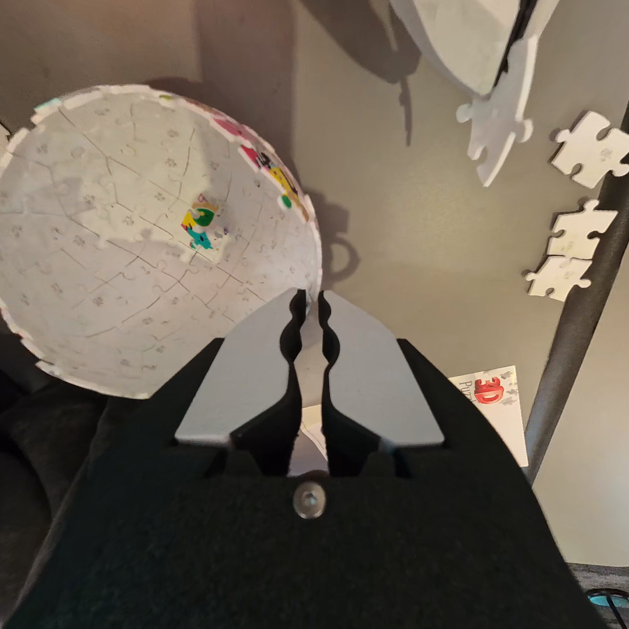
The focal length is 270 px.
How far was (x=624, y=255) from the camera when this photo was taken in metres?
0.166

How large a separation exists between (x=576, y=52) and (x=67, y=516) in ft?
0.796

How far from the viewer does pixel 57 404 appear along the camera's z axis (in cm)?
28.5

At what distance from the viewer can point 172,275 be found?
0.590 feet

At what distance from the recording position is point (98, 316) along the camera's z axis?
0.140 metres

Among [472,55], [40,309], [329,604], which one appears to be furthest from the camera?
[40,309]

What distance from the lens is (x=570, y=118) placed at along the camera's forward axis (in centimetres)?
13.7

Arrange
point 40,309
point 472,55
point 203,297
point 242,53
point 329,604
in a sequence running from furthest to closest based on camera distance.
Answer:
point 203,297 > point 242,53 > point 40,309 > point 472,55 > point 329,604

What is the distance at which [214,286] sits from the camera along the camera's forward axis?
18.9 centimetres

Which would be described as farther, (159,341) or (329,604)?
(159,341)

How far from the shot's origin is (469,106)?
0.314ft

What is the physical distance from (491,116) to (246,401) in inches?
4.64

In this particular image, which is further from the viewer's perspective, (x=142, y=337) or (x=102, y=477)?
(x=142, y=337)

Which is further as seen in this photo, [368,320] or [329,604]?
[368,320]

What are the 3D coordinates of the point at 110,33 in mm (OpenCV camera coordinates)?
(-109, -151, 142)

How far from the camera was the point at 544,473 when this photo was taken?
286 millimetres

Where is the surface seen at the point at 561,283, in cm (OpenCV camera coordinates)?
(16.3, -2.1, 17.7)

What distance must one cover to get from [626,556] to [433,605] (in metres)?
0.569

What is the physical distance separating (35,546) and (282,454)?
8.00 inches

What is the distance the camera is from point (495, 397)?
241mm

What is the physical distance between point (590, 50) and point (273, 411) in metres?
0.208

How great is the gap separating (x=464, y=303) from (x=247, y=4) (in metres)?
0.214

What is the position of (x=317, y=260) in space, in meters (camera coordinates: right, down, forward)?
(0.002, -0.025, 0.122)
